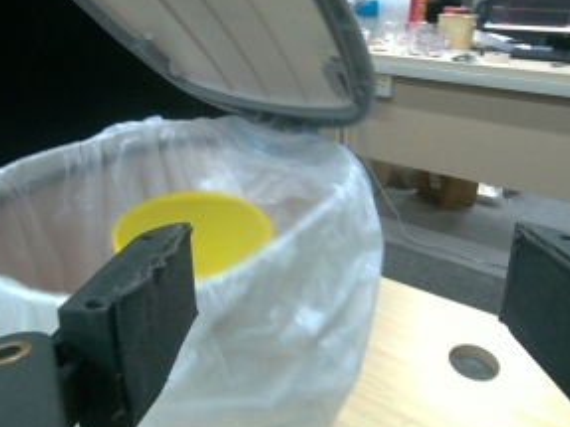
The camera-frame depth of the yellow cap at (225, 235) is 23.6 cm.
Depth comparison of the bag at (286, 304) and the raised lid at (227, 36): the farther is the raised lid.
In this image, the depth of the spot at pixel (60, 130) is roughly 109.0 cm.
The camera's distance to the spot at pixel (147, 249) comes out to 8.4 cm.
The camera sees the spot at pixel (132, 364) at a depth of 7.0 cm.
